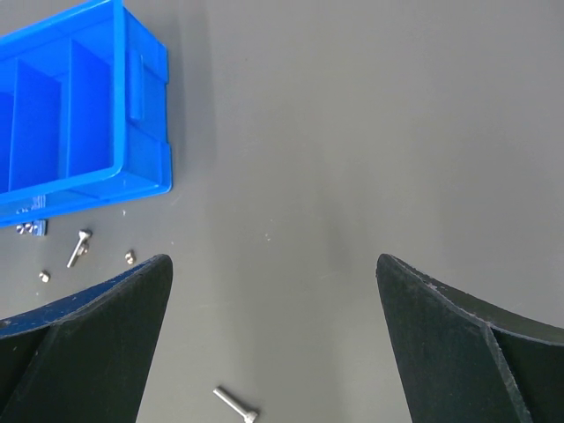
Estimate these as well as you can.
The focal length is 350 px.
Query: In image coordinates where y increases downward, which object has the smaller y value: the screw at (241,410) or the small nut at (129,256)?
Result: The small nut.
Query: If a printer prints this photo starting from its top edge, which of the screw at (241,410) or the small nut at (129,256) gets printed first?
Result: The small nut.
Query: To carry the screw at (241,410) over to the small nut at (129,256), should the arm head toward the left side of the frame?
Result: Yes.
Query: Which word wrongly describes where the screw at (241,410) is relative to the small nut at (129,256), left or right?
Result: Left.
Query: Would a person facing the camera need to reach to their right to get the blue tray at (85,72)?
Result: Yes.
